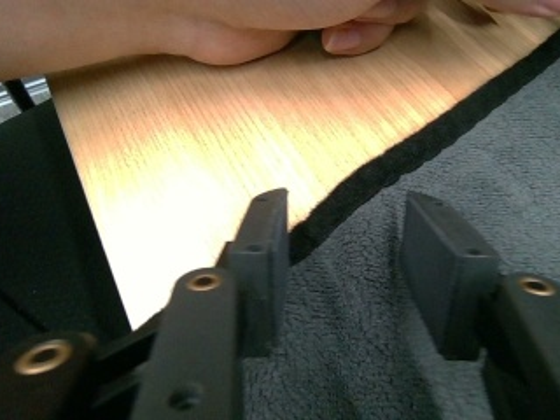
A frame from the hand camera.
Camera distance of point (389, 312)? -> 91 millimeters.
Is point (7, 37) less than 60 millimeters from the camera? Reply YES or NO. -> NO.
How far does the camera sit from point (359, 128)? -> 140 millimeters.
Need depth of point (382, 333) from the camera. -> 89 millimeters.
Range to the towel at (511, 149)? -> 121 millimeters.
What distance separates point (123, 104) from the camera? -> 153 millimeters.
